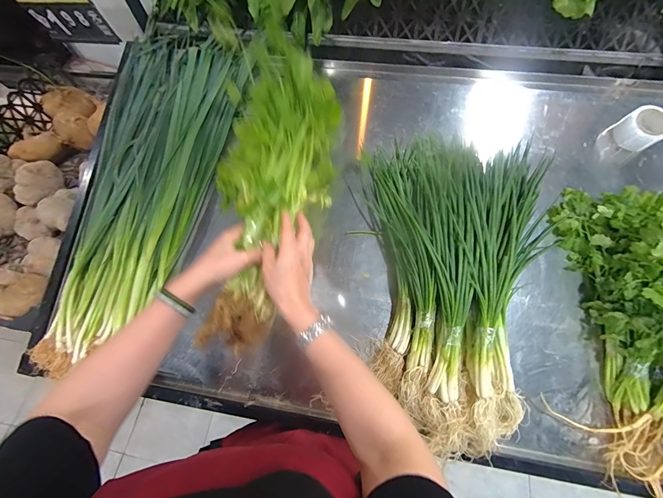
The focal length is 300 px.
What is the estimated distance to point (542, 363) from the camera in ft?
1.63

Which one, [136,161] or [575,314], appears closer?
[575,314]

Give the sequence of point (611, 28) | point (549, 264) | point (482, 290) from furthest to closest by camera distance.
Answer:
point (611, 28), point (549, 264), point (482, 290)

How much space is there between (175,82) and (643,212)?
85.2 cm

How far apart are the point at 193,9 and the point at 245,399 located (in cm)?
77.2

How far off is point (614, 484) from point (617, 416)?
0.304ft

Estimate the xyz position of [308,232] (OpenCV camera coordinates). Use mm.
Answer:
(-34, -25, 436)

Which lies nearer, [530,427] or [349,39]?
[530,427]

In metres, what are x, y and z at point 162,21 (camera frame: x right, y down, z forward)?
(-0.372, -0.498, 0.655)

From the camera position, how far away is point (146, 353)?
34.7 centimetres

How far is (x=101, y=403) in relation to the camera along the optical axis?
310 millimetres

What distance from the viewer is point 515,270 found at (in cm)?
50.0

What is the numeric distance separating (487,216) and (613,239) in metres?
0.20

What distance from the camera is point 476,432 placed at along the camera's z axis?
436 mm

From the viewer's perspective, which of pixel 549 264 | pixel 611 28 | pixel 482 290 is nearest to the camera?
pixel 482 290

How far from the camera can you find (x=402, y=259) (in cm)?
51.2

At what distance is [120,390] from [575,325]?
0.67 meters

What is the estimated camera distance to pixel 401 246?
512mm

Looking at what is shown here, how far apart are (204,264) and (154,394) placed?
0.28m

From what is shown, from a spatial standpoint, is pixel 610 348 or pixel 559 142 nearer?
pixel 610 348

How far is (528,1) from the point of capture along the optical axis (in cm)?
58.4

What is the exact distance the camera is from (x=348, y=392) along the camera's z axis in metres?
0.32

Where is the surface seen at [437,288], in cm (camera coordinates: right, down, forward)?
(16.8, 6.3, 47.3)
